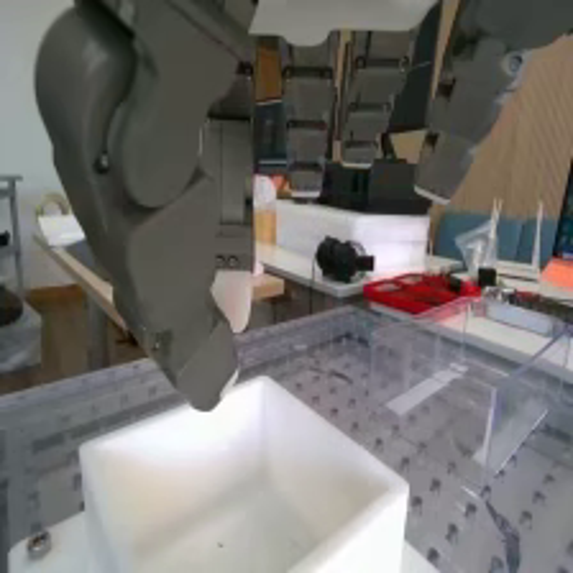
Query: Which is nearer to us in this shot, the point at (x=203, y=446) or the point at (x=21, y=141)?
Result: In this photo, of the point at (x=203, y=446) and the point at (x=21, y=141), the one closer to the camera is the point at (x=203, y=446).
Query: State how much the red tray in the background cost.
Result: I can't tell what the red tray cost from a photo.
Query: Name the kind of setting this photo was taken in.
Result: A workshop or robotics lab
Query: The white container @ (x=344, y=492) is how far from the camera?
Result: From the viewpoint of this photo, the white container @ (x=344, y=492) is 0.172 metres away.
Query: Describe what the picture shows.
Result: A grey robotic hand hangs over an open white box beside a clear plastic surface, with cluttered worktables and a red tray in the background.
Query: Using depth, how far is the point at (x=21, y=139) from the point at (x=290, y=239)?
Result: In the real scene, the point at (x=21, y=139) and the point at (x=290, y=239) are separated by 3.065 metres, point to point.
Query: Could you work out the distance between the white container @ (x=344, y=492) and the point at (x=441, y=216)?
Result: The direct distance between the white container @ (x=344, y=492) and the point at (x=441, y=216) works out to 3.012 metres.
